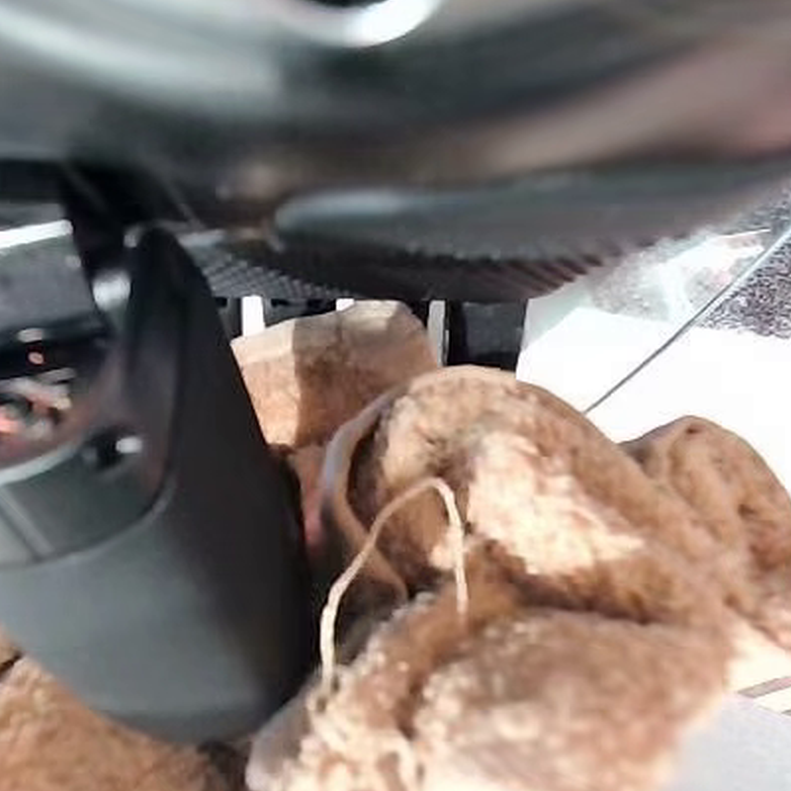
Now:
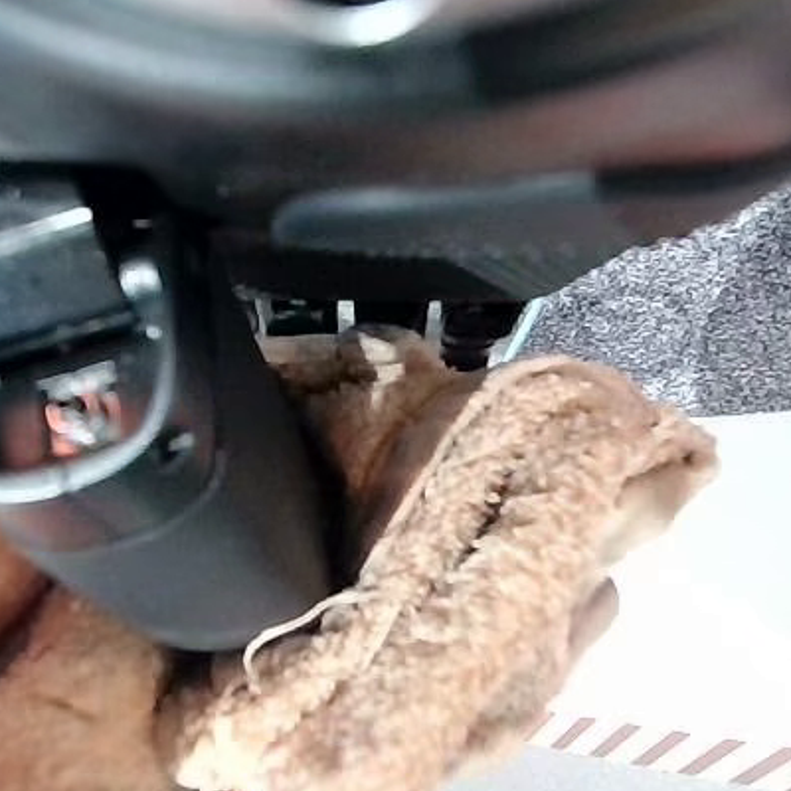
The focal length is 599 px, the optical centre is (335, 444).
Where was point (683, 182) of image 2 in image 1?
on the gripper
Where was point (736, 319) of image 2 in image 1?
out of view
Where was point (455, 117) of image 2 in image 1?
on the gripper
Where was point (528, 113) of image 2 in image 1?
on the gripper
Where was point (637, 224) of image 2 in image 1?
on the gripper
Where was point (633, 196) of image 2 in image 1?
on the gripper
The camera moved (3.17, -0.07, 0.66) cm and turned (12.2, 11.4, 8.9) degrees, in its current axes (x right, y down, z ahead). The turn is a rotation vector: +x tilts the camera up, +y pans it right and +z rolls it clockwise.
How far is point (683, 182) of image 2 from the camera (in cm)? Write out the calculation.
In image 1: it moves with the camera, so can't triangulate
Depth by eye ≈ 5.2 cm
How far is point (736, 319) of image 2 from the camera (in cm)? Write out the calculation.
In image 1: out of view, so can't triangulate
Depth by eye ≈ 53.3 cm
